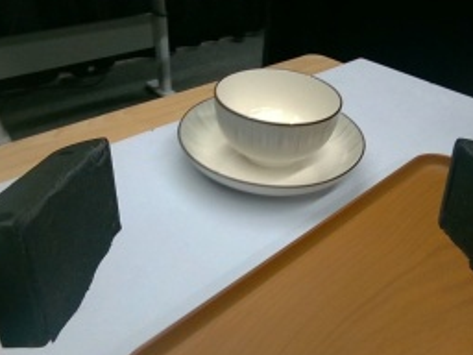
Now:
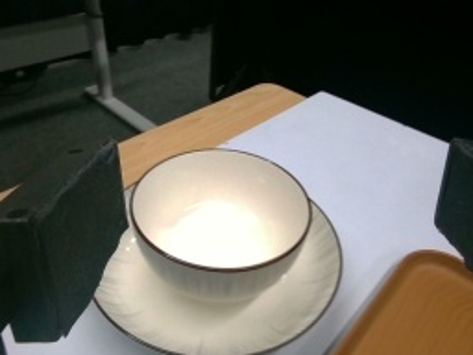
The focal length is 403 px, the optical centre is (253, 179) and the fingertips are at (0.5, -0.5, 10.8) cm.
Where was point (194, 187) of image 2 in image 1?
[256, 95]
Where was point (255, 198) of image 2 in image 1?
[303, 102]
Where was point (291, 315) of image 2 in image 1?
[324, 170]
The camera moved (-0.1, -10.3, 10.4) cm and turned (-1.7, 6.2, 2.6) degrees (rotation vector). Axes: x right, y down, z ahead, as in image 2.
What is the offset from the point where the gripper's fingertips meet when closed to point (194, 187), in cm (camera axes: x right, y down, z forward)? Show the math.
In image 1: (256, 95)
Lens distortion: small
With the camera's turn undone = (256, 95) rotated by (1.7, -6.2, -2.6) degrees = (208, 83)
Disparity in y = 83 - 187 = -104 px
Pixels from centre = 83 - 179 = -96 px
Depth = (focal length * move down - pixels from centre * move ahead) / disparity = (403 * (-10.3) - (-96) * 10.4) / (-104) = (-4150.9 - (-998.4)) / (-104) = -3152.5 / (-104) = 30.3 cm
Right of the camera = (x - centre x) * depth / focal length = (194 - 253) * 30.3 / 403 = -4.4 cm
Down from the camera = (y - centre y) * depth / focal length = (187 - 179) * 30.3 / 403 = 0.6 cm
Offset = (right, down, depth) - fingertips = (-4.4, 0.6, 30.3) - (0.5, -0.5, 10.8) = (-4.9, 1.1, 19.5) cm
Would the fingertips close on that exact spot? no
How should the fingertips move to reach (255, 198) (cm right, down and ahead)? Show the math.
In image 1: (303, 102)
Lens distortion: small
With the camera's turn undone = (303, 102) rotated by (1.7, -6.2, -2.6) degrees = (256, 89)
Disparity in y = 89 - 198 = -109 px
Pixels from centre = 89 - 179 = -90 px
Depth = (focal length * move down - pixels from centre * move ahead) / disparity = (403 * (-10.3) - (-90) * 10.4) / (-109) = (-4150.9 - (-936)) / (-109) = -3214.9 / (-109) = 29.5 cm
Right of the camera = (x - centre x) * depth / focal length = (255 - 253) * 29.5 / 403 = 0.1 cm
Down from the camera = (y - centre y) * depth / focal length = (198 - 179) * 29.5 / 403 = 1.4 cm
Offset = (right, down, depth) - fingertips = (0.1, 1.4, 29.5) - (0.5, -0.5, 10.8) = (-0.4, 1.9, 18.7) cm
Would the fingertips close on that exact spot? no
